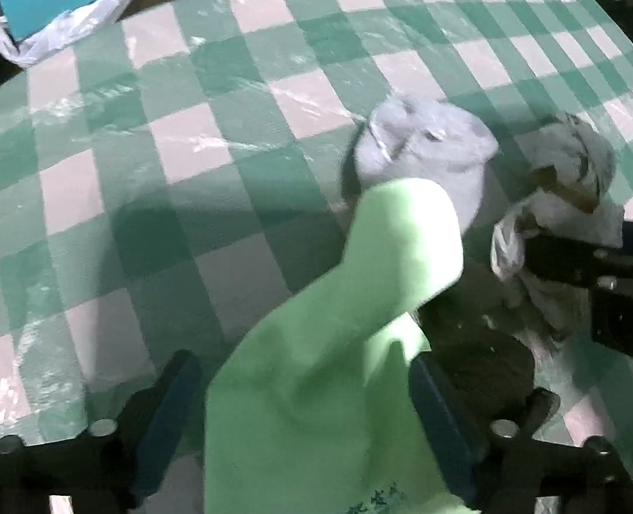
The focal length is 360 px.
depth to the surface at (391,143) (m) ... 0.125
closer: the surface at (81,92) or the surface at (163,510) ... surface at (163,510)
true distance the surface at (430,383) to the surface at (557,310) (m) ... 0.103
